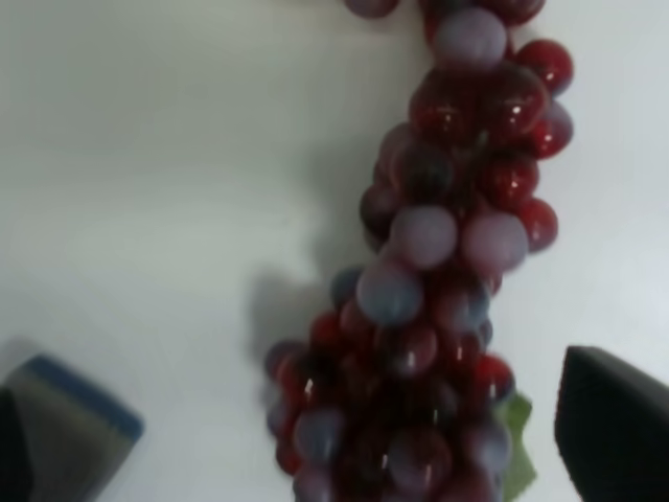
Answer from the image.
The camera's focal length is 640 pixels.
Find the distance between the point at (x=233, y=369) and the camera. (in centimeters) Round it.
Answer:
Approximately 25 cm.
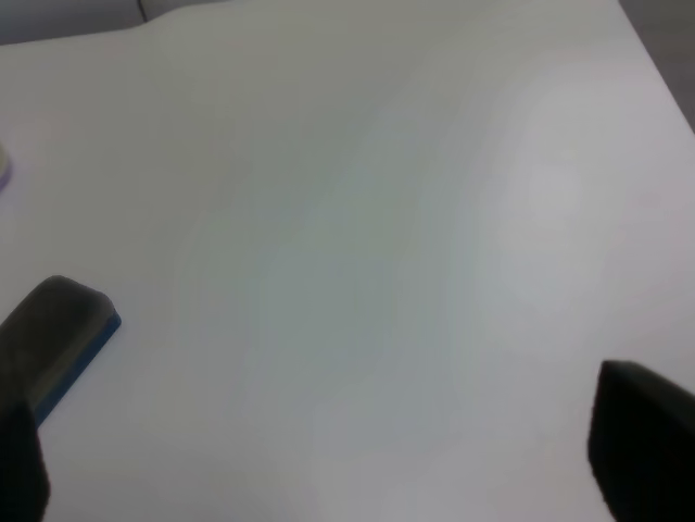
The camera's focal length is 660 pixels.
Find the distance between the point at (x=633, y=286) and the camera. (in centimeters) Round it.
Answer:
Approximately 43 cm.
